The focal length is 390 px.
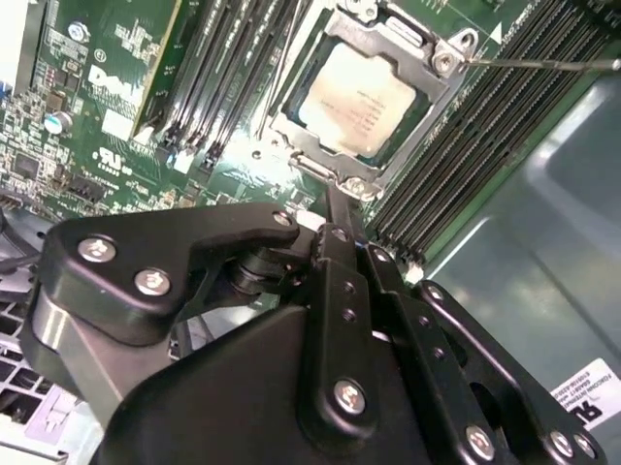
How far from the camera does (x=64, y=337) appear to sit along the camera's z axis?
6.8 centimetres

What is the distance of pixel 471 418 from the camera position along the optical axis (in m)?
0.071

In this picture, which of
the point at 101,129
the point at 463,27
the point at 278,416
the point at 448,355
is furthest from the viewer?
the point at 101,129

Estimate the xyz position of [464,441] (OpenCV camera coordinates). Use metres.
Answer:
(0.026, 0.036, 0.065)

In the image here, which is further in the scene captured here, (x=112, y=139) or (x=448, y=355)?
(x=112, y=139)

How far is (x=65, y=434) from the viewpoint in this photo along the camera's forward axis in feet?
0.607

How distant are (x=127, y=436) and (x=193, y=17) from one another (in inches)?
6.14

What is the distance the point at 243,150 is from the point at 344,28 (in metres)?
0.075

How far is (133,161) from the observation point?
0.655ft

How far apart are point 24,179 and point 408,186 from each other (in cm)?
20.7

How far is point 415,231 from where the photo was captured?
0.217m

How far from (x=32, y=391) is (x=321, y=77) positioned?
0.223 m

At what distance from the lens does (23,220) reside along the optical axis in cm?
23.2

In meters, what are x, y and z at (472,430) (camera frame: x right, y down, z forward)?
(0.029, 0.036, 0.068)

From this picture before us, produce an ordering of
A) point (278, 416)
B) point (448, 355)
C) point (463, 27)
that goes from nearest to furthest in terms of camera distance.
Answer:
point (278, 416), point (448, 355), point (463, 27)

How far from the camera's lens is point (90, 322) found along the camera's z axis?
0.066 m

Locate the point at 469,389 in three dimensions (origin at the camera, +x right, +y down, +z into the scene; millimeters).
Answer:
(33, 33, 78)

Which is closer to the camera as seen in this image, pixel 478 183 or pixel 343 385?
pixel 343 385

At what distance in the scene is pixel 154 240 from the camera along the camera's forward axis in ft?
0.259

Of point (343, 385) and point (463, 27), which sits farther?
point (463, 27)

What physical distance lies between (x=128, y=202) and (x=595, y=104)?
241 millimetres

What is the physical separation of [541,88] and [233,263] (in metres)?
0.165

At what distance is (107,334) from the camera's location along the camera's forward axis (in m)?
0.067
